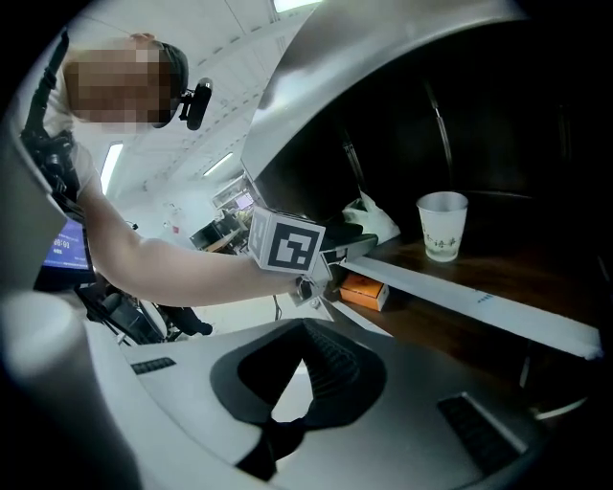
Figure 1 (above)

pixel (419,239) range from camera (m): 0.23
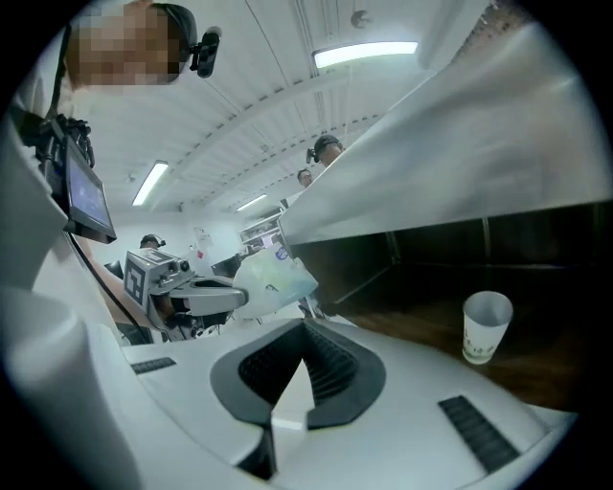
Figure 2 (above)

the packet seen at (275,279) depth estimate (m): 0.20
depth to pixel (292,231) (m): 0.29
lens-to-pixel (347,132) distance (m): 2.81
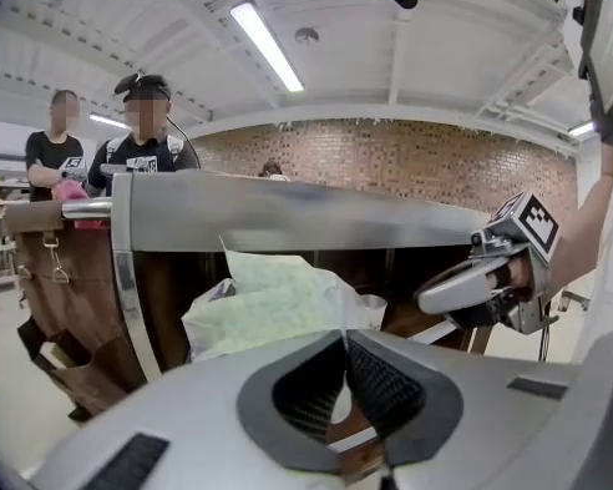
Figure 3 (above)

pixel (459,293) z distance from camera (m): 0.14
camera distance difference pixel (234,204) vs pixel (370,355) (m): 0.09
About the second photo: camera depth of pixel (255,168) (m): 3.35
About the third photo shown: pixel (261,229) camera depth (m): 0.19
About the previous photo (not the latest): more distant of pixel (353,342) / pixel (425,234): pixel (425,234)
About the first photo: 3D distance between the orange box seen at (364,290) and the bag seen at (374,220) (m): 0.26
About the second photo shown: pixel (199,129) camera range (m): 1.56
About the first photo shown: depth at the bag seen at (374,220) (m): 0.25
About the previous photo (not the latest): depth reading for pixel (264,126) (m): 2.08
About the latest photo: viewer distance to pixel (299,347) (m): 0.09
